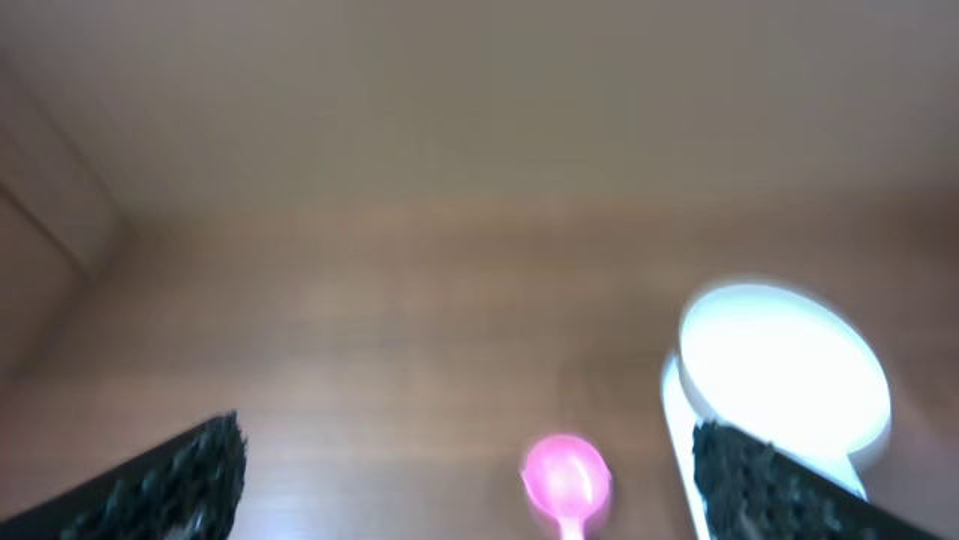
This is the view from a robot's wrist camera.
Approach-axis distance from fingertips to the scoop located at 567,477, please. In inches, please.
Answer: I'd say 10.0 inches.
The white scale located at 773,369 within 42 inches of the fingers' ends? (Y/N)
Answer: Y
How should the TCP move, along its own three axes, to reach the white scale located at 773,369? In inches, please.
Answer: It's 10.5 inches right, 7.9 inches down and 11.2 inches forward in the gripper's frame.
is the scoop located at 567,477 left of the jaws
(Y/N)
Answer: N
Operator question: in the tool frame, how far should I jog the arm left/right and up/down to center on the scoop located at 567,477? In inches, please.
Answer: To line the gripper up with the scoop located at 567,477 in its own frame, it should move 3.2 inches right and 11.9 inches down.
